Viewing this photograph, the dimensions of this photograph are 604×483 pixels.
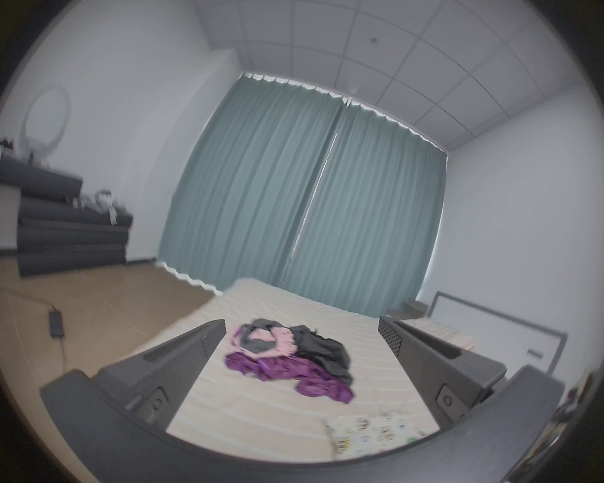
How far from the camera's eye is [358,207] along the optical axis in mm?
1726

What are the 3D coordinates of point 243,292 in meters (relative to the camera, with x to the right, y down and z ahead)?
(-0.393, 0.348, 1.047)

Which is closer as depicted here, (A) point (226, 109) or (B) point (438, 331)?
(B) point (438, 331)

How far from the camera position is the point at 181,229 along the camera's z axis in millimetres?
1684

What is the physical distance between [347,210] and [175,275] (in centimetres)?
219.6

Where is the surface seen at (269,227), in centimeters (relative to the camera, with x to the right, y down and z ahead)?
(-33.6, -15.2, 169.9)

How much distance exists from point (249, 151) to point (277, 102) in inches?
30.83

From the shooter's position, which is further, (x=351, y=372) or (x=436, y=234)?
(x=436, y=234)

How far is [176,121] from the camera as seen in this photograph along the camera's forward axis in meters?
1.201

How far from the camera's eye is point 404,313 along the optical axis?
170.8 centimetres

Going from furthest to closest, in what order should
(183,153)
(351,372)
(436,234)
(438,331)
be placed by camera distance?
(436,234) > (183,153) > (438,331) > (351,372)

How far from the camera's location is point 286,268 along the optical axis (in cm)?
170.2

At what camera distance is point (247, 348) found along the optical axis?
0.464m

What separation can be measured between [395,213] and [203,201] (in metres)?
2.247

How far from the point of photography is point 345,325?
1.062m

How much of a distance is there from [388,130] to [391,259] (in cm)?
167.6

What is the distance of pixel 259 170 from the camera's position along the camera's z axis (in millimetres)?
1691

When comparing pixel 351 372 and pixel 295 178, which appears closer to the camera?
pixel 351 372

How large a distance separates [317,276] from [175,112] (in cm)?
230.9

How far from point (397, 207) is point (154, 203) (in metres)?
2.817

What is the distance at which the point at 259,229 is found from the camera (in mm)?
1698

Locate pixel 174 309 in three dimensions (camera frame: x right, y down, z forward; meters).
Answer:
(-1.099, 0.588, 1.126)

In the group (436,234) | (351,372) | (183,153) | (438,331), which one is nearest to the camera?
(351,372)
